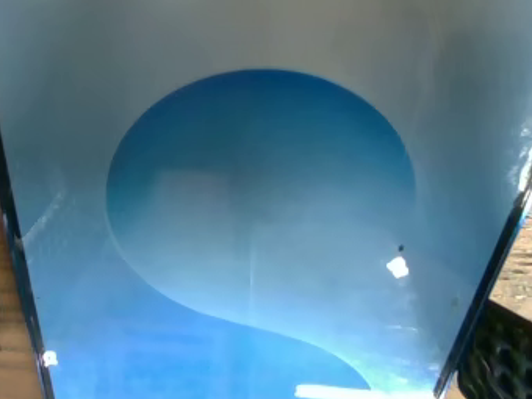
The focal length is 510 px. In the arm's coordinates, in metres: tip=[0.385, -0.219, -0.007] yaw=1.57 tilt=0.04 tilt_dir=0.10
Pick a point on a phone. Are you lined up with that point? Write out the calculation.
Phone: at (282, 38)
Spot straight below the gripper: (221, 321)
Offset right in the image ≈ 0.008 m
Offset up in the image ≈ 0.057 m
Image right, in the arm's axes = (cos(yaw), sin(yaw)) = (cos(1.57), sin(1.57)) = (0.001, 1.000)
Image up, in the arm's axes = (-sin(yaw), cos(yaw)) = (-1.000, 0.001)
Move = offset right × image right + offset up × image up = 0.008 × (0.001, 1.000) + 0.057 × (-1.000, 0.001) = (-0.057, 0.008) m
Goal = tip + move = (0.385, -0.219) + (-0.057, 0.008) = (0.328, -0.211) m
Distance to move = √((-0.057)² + 0.008²) = 0.058 m
Lined up (within 0.02 m)? 0.058 ≥ 0.02, so no
